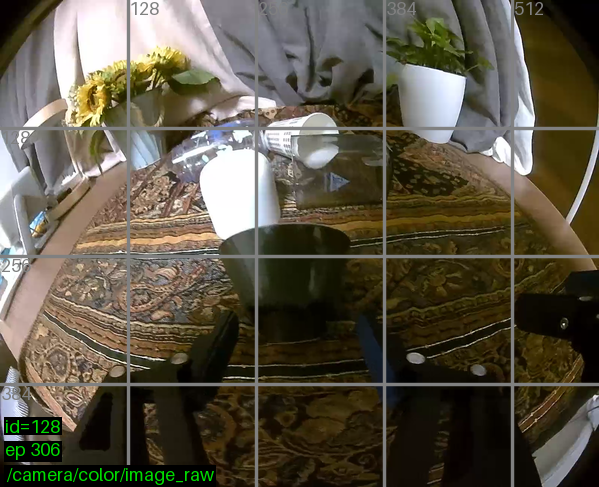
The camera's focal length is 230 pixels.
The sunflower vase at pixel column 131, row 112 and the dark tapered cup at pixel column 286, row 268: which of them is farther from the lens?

sunflower vase

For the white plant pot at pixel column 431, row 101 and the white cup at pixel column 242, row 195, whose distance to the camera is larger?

white plant pot

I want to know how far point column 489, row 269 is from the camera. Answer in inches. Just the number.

5.9

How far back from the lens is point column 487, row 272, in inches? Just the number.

5.9

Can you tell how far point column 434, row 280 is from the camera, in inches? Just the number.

6.0

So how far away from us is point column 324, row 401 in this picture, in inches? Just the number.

4.2

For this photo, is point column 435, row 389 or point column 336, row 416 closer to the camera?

point column 435, row 389

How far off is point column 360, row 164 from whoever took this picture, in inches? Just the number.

7.4

